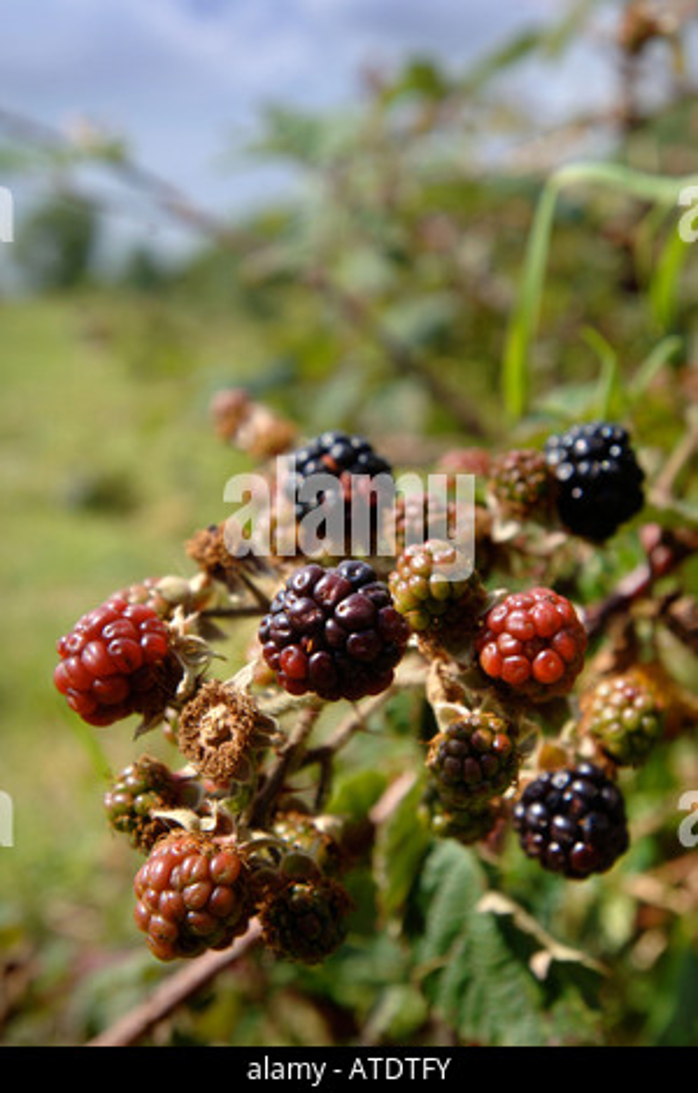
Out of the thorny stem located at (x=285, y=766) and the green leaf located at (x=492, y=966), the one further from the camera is the green leaf.
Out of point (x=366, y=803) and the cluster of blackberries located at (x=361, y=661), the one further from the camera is point (x=366, y=803).
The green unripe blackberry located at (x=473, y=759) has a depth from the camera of 0.183 meters.
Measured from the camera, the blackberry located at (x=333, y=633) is 0.179 meters away.
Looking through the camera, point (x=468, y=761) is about 0.182 meters away.
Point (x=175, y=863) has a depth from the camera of 0.177 meters.
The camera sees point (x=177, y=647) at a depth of 0.192 meters.
